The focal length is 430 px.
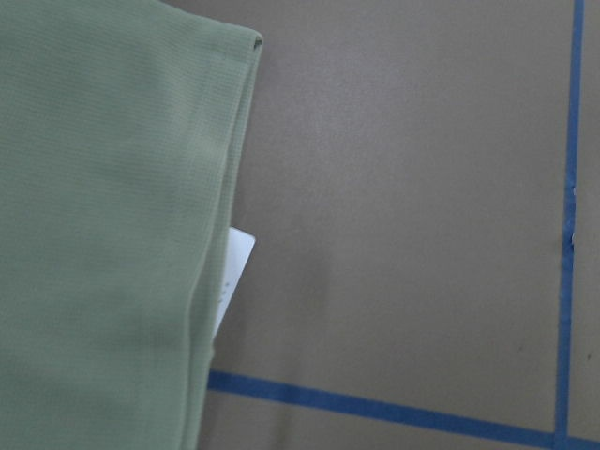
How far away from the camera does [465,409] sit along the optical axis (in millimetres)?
256

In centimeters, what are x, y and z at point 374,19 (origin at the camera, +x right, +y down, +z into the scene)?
(5.0, -14.0, 29.6)

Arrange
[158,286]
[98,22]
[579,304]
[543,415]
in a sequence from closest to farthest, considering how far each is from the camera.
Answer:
[158,286] → [98,22] → [543,415] → [579,304]

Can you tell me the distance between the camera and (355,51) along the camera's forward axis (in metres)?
0.29

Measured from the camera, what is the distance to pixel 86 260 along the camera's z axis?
8.35 inches

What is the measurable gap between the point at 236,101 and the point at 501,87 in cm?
19.7

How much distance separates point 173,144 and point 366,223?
4.72 inches

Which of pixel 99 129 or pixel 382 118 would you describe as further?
pixel 382 118

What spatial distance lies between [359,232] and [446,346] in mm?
86

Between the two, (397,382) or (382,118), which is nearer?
(397,382)

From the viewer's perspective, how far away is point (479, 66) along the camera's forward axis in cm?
31.6

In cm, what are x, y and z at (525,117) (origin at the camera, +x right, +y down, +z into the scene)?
(16.5, -7.8, 31.9)

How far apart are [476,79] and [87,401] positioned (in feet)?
1.03

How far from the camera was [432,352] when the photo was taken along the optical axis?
0.844 feet

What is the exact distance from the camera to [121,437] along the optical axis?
0.20 metres

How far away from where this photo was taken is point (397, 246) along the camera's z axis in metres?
0.27

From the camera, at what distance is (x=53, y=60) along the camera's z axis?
228mm

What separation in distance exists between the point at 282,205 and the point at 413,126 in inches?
4.26

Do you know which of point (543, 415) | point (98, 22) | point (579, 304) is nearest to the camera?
point (98, 22)

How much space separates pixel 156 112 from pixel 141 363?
0.13 m

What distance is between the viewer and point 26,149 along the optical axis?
215mm

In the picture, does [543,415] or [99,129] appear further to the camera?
[543,415]

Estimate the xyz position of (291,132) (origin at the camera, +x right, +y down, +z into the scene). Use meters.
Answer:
(-0.006, -0.055, 0.260)
